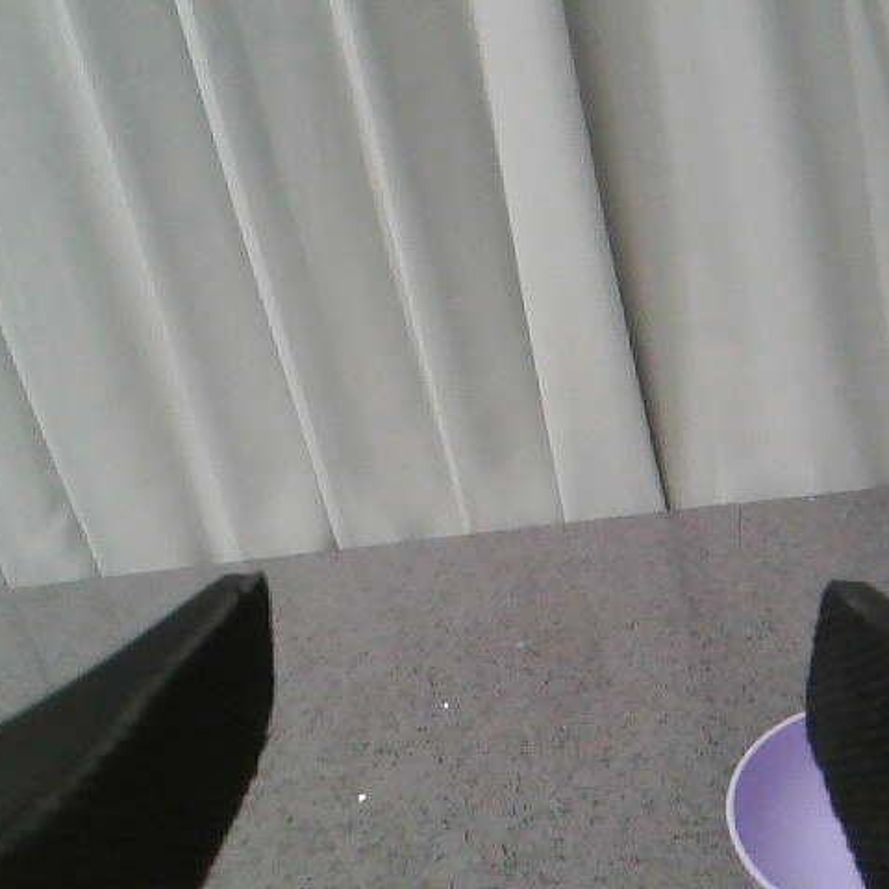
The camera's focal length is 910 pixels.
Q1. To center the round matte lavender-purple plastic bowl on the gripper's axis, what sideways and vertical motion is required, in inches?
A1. right 4; down 10

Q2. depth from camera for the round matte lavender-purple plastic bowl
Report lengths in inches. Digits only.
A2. 16

